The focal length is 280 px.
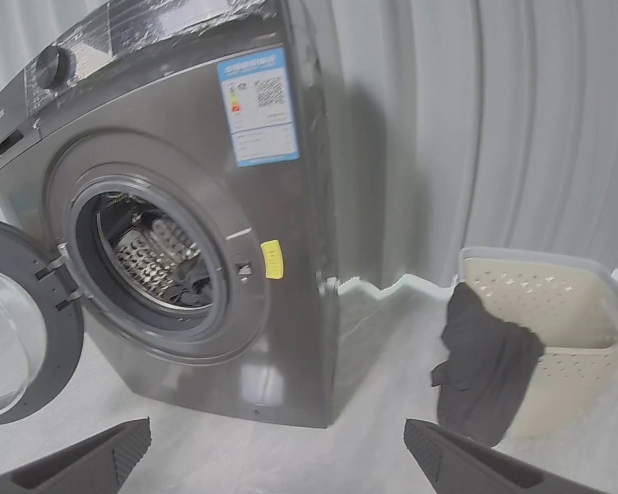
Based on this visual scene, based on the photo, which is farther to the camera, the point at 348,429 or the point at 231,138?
the point at 348,429

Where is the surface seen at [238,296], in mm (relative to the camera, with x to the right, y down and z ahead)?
(-106, 74, 402)

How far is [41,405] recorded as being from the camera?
0.370 meters

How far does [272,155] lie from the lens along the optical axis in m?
0.289

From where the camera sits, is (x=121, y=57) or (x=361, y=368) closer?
(x=121, y=57)

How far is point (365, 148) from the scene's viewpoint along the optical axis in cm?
82.8

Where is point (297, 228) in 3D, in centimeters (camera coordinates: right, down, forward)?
(-1.3, -2.2, 32.9)

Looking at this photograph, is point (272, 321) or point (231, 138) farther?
point (272, 321)

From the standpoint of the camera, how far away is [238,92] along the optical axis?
0.258 m

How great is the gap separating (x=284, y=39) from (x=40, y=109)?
350mm

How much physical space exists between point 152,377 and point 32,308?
33.6 centimetres

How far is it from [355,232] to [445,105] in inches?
19.68

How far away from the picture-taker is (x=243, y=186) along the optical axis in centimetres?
31.1

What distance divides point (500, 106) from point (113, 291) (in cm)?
112.5

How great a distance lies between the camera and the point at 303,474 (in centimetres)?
48.7

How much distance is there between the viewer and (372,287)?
3.493 ft

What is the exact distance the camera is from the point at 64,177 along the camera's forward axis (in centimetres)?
33.8
